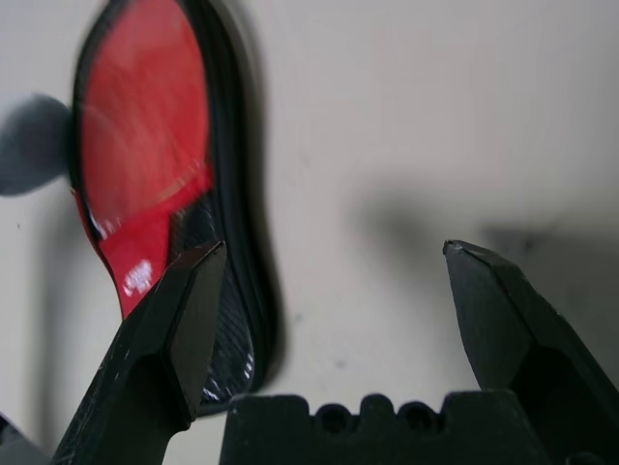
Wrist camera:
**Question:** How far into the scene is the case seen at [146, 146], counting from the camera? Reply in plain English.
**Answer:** In this image, the depth of the case seen at [146, 146] is roughly 23.9 cm.

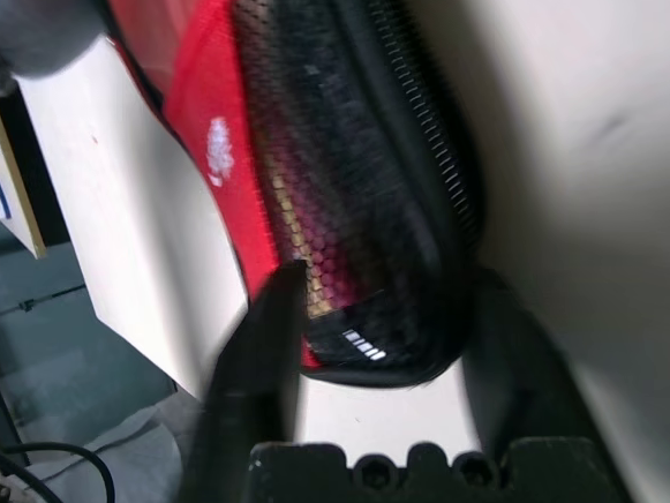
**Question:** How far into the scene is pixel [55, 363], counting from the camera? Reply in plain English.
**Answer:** In this image, the depth of pixel [55, 363] is roughly 224.6 cm.

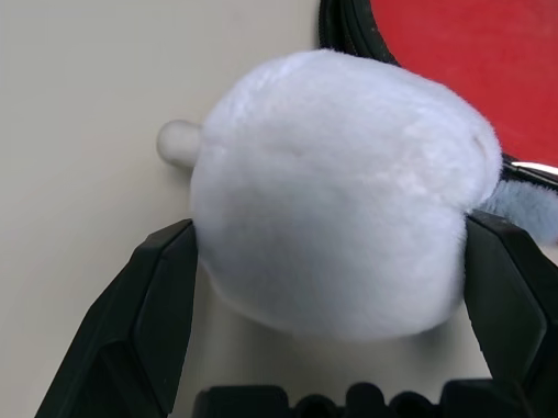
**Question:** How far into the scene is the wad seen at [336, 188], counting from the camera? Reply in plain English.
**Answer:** In this image, the depth of the wad seen at [336, 188] is roughly 9.7 cm.

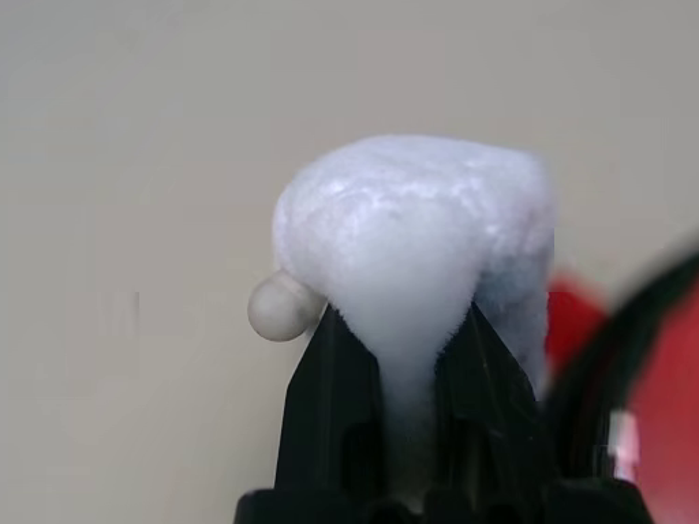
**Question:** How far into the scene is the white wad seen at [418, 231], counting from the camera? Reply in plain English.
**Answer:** In this image, the depth of the white wad seen at [418, 231] is roughly 9.9 cm.

